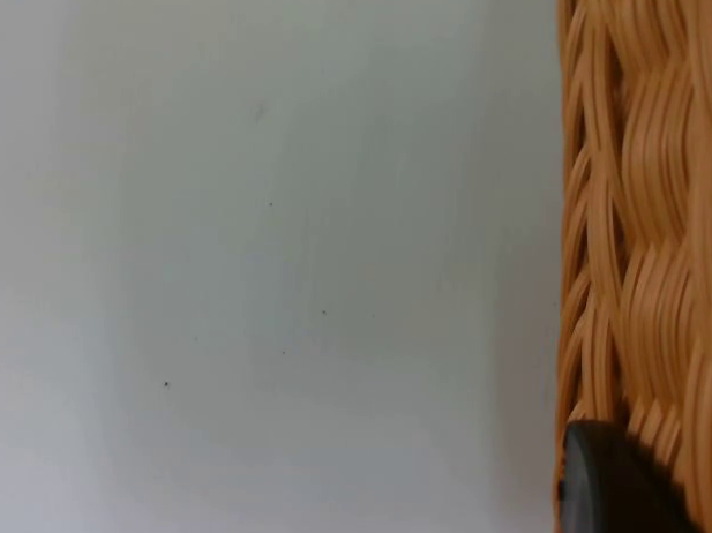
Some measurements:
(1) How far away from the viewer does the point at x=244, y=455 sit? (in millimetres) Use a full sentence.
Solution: The estimated depth of the point at x=244, y=455 from the camera is 239 mm.
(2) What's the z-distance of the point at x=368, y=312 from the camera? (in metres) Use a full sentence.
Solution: From the viewpoint of this photo, the point at x=368, y=312 is 0.254 m away.
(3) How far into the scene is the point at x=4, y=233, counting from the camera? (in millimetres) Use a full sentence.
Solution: The point at x=4, y=233 has a depth from the camera of 213 mm.
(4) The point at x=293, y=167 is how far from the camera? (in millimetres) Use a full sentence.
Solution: Along the camera's viewing axis, the point at x=293, y=167 is 244 mm out.
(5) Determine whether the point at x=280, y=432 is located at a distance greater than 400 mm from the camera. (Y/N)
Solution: N
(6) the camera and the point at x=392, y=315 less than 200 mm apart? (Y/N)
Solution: N
